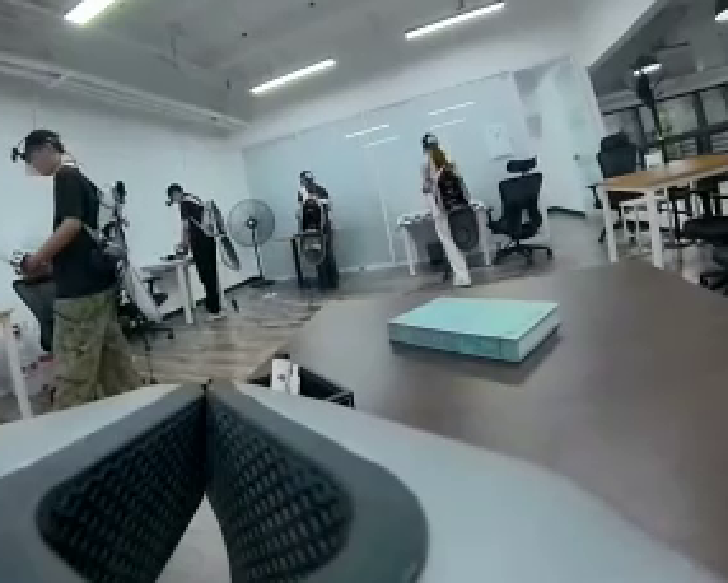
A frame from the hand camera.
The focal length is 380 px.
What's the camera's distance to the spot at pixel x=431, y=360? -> The camera is 0.67 m from the spot at pixel x=431, y=360.
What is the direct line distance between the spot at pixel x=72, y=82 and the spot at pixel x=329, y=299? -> That's roughly 3.55 m.
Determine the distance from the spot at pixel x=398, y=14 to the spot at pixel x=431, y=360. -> ~5.67 m
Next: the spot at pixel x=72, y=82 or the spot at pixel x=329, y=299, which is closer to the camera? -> The spot at pixel x=72, y=82 is in front.
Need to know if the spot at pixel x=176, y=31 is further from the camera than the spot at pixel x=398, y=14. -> no
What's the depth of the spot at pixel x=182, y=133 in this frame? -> The camera is 4.47 m from the spot at pixel x=182, y=133.
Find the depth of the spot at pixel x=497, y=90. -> About 4.86 m from the camera.
